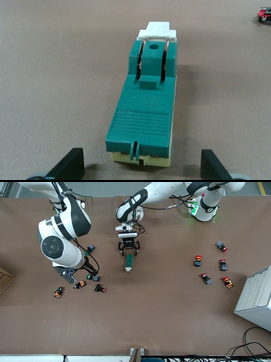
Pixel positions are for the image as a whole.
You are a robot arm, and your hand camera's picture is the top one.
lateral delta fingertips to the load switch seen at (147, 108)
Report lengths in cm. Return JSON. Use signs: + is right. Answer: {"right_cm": 0.3}
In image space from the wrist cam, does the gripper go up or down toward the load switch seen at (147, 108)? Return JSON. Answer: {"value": "up"}
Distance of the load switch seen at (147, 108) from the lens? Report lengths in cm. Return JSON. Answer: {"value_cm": 15.1}
